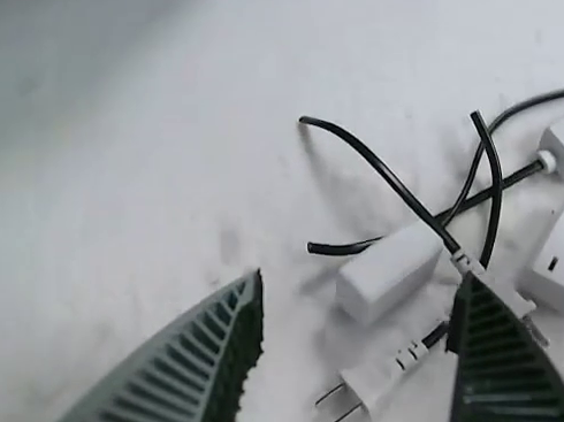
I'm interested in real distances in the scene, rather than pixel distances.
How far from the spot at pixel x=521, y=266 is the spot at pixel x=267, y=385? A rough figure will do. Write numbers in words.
One hundred nineteen millimetres
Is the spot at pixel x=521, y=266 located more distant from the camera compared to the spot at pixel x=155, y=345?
Yes
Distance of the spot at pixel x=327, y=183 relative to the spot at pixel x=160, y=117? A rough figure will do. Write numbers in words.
Ninety-eight millimetres
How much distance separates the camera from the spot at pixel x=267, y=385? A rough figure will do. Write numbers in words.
Two hundred nineteen millimetres
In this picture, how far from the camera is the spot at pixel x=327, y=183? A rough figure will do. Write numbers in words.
Two hundred fifty-one millimetres
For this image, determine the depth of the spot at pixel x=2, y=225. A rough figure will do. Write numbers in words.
Two hundred sixty-six millimetres
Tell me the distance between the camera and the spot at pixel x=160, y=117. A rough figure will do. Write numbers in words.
Two hundred seventy-eight millimetres
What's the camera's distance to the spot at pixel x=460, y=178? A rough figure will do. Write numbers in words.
Two hundred forty-four millimetres
